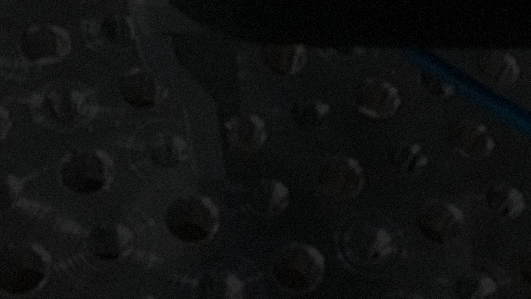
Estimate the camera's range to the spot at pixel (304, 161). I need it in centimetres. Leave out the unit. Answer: 16.7
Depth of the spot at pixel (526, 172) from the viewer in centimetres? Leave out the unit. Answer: 17.2
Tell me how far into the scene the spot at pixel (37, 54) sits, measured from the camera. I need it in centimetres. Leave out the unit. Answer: 17.2
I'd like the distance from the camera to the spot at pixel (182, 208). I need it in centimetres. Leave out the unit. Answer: 16.1
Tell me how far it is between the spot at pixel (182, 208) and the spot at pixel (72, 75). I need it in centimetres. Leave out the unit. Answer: 3.3
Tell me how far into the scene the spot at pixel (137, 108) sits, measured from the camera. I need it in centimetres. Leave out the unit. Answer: 16.8
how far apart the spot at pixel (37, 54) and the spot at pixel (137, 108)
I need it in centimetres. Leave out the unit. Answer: 2.2
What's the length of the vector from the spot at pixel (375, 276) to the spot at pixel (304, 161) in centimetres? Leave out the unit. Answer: 2.5
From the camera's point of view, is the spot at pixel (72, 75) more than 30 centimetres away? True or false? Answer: False.
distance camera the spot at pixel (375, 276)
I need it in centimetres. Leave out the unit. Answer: 15.7
